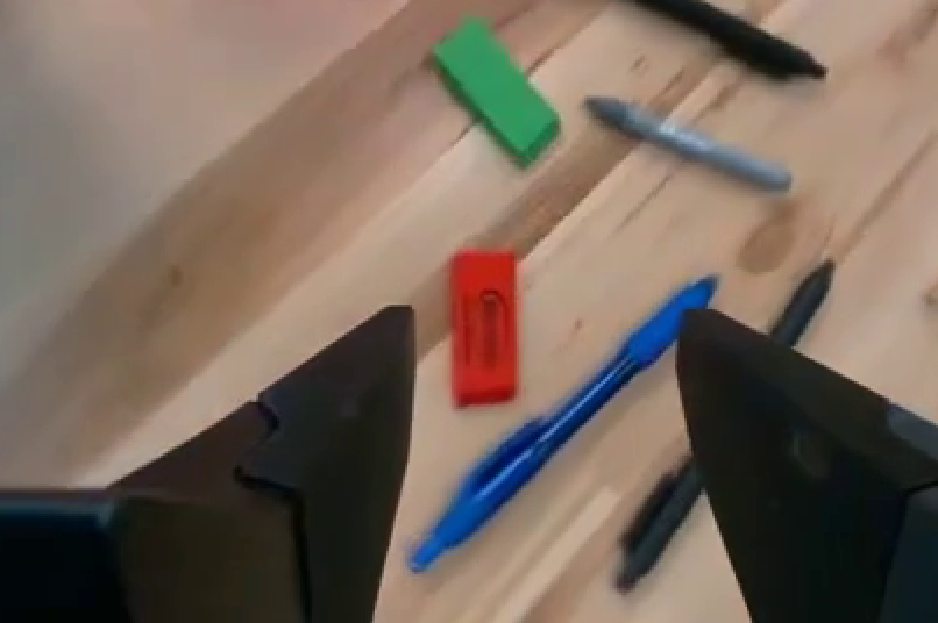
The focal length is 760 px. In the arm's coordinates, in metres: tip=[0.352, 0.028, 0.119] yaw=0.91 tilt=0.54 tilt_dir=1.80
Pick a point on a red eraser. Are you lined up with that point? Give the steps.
Red eraser: pixel (482, 324)
Where the gripper would land: (372, 300)
Error right in the picture ~ 0.036 m
Error up in the picture ~ -0.009 m
Picture right, in the arm's axes = (cos(yaw), sin(yaw)) = (cos(0.91), sin(0.91)) = (0.614, 0.790)
Picture up, in the arm's axes = (-sin(yaw), cos(yaw)) = (-0.790, 0.614)
Move = error right * picture right + error up * picture up = 0.036 * (0.614, 0.790) + (-0.009) * (-0.790, 0.614) = (0.029, 0.023) m
Goal = tip + move = (0.352, 0.028) + (0.029, 0.023) = (0.381, 0.051) m
Distance to move = sqrt(0.029**2 + 0.023**2) = 0.037 m
Lined up (within 0.02 m)? 0.037 >= 0.02, so no
